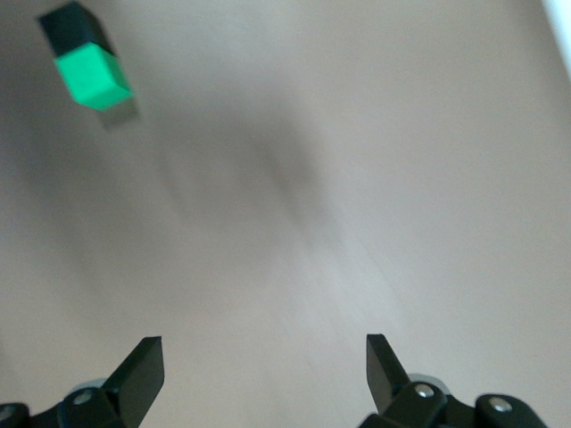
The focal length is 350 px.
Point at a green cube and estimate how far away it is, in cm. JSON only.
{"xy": [95, 82], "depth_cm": 27.3}
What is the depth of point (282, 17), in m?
0.298
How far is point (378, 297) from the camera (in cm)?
31.9
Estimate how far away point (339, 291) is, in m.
0.319
